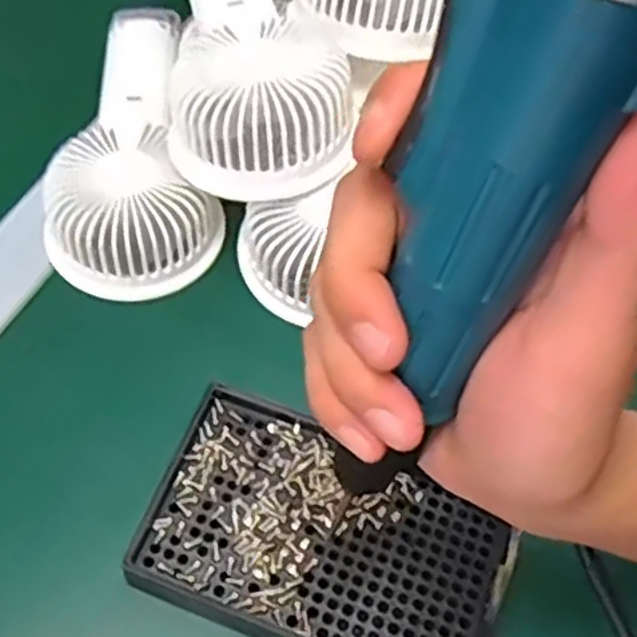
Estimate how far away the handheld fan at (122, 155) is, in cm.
41.6
